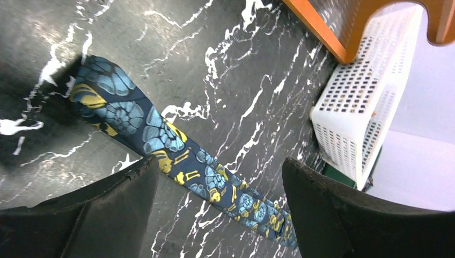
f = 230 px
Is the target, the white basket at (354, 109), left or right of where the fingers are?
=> Right.
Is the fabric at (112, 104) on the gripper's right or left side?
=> Left.
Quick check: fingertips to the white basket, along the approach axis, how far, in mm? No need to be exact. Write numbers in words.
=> One hundred eighty-eight millimetres.
